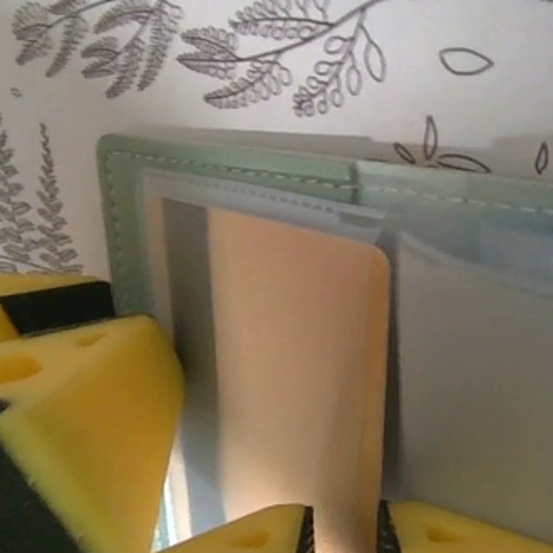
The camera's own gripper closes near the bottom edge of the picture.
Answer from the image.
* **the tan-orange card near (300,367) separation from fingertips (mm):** 25
